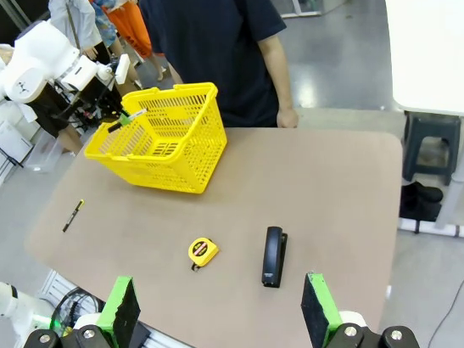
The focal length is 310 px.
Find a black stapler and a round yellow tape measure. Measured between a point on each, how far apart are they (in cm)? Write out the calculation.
Black stapler: at (276, 239), depth ≈ 58.6 cm
Round yellow tape measure: at (203, 249), depth ≈ 67.6 cm
Gap across the image ≈ 15.2 cm
Depth gap = 67.6 - 58.6 = 9.0 cm
Total distance = √(gap across the image² + depth gap²) = √(15.2² + 9.0²) = 17.7 cm
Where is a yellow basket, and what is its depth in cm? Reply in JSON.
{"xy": [159, 163], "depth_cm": 66.0}
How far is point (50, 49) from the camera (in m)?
0.533
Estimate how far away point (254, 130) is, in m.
0.863
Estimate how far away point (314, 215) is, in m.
0.639
